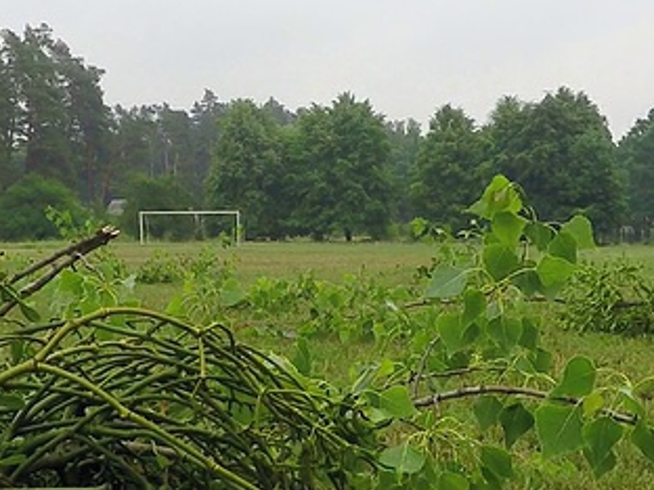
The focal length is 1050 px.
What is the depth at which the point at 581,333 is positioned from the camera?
711cm

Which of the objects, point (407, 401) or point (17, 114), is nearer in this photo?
point (407, 401)

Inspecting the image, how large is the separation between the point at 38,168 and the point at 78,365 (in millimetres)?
69361

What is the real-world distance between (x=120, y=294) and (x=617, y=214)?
222 feet

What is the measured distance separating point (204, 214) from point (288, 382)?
55.7 m

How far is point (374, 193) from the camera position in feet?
229

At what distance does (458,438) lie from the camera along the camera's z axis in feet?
5.45

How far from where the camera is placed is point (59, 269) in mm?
1940

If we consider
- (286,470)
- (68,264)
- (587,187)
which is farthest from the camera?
(587,187)

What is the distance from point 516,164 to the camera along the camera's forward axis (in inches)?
2623

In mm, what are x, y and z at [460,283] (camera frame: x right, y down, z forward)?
(169, 50, 1356)

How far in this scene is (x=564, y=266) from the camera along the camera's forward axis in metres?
1.38

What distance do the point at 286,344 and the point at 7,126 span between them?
61343 mm

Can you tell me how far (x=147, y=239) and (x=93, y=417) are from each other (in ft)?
147

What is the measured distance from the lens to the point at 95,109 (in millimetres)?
76859

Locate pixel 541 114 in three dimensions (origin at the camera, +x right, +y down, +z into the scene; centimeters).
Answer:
(1345, -821, 6764)

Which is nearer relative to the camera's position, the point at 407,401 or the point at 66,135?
the point at 407,401

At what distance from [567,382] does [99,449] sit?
713 mm

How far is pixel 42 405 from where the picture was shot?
1.51 meters

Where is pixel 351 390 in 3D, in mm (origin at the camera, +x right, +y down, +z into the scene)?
(42, 255, 1831)

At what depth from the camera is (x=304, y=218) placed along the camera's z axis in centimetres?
6753

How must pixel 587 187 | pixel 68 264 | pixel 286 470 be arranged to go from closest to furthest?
1. pixel 286 470
2. pixel 68 264
3. pixel 587 187

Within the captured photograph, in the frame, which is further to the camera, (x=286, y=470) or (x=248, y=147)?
(x=248, y=147)
